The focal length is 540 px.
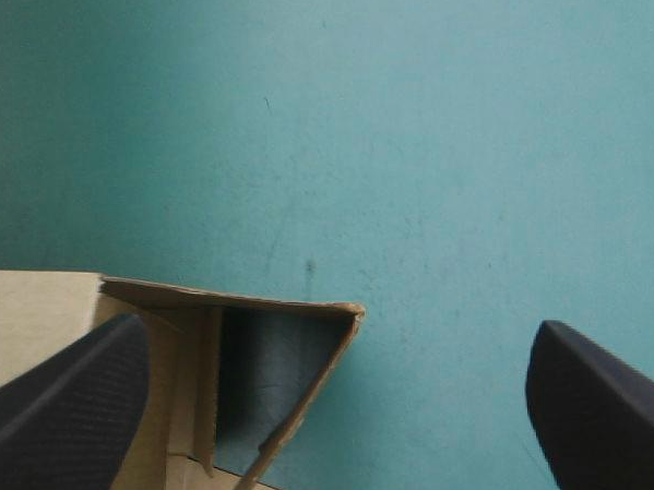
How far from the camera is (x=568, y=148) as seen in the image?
0.424 metres

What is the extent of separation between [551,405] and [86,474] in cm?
9.0

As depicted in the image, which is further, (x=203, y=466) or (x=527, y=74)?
(x=527, y=74)

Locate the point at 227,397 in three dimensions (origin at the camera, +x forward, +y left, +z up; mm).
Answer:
(381, 68, -105)

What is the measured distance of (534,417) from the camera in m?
0.121

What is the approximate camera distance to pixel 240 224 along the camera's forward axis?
0.411 metres

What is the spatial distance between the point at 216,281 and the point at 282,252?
52 mm

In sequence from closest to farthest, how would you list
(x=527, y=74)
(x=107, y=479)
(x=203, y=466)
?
(x=107, y=479)
(x=203, y=466)
(x=527, y=74)

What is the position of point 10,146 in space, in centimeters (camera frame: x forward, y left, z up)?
(42.7, 24.8, 7.8)

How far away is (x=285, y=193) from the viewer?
417 millimetres

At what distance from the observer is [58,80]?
1.447ft

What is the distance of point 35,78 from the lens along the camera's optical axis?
44.2cm

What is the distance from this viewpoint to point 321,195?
416mm

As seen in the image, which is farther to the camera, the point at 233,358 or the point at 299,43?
the point at 299,43

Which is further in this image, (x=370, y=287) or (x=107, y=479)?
(x=370, y=287)

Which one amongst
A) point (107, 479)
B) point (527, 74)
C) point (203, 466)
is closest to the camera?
point (107, 479)

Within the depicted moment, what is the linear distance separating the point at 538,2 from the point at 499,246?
0.223 meters

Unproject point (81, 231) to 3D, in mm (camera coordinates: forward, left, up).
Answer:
(409, 184, 10)

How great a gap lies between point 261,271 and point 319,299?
0.048m

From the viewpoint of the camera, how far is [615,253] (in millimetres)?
404

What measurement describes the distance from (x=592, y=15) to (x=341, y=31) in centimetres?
21.6

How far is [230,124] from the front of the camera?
1.415 feet

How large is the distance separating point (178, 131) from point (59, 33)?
140mm
